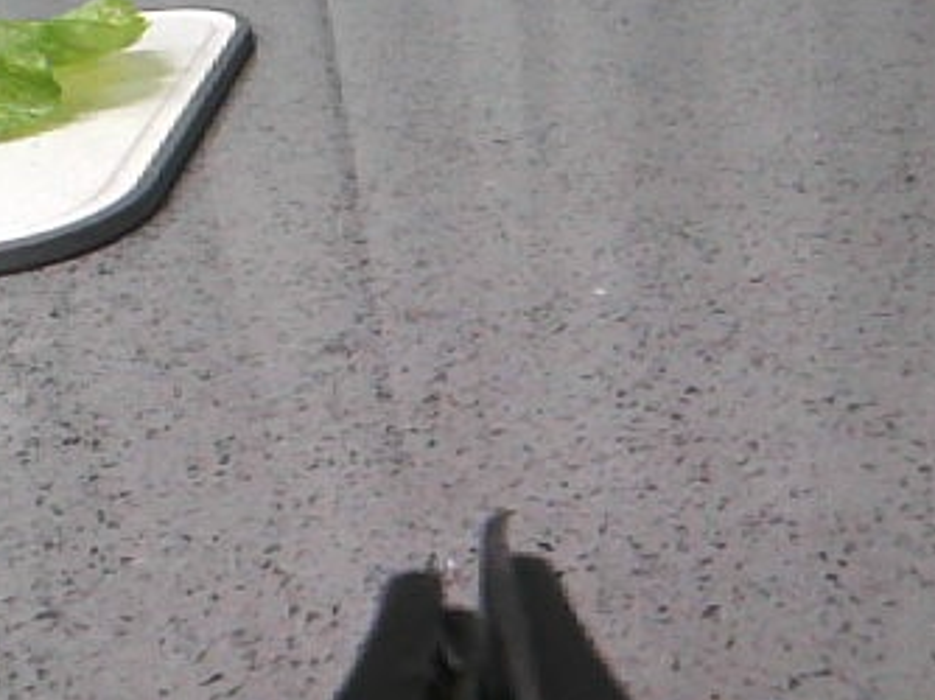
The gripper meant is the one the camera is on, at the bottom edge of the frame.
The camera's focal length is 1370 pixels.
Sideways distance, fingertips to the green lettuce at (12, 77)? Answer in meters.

0.155 m left.

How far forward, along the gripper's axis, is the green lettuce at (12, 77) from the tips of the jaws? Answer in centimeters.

37.1 cm.

